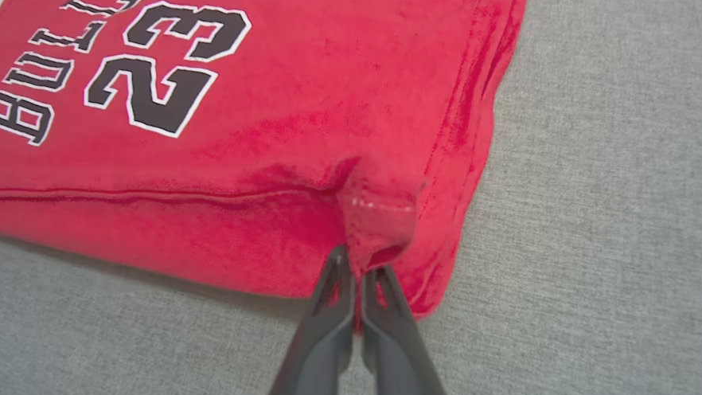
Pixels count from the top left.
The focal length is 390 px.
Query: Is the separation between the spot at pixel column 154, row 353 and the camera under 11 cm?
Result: No.
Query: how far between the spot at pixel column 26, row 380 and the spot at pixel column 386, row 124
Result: 20.4 cm.
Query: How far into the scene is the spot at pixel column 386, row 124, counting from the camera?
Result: 18.1 cm.
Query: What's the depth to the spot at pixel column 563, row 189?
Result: 16.5 cm.
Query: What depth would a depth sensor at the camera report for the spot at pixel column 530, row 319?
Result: 14.5 cm.
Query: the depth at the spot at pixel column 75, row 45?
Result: 24.5 cm.
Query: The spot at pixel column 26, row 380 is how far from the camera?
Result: 16.7 cm.
